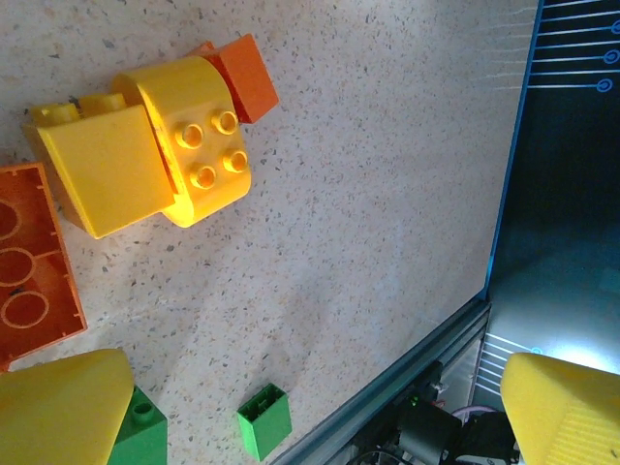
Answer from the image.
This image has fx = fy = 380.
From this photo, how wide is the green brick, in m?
Approx. 0.042 m
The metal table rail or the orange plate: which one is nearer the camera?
The orange plate
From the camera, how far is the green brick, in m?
Approx. 0.244 m
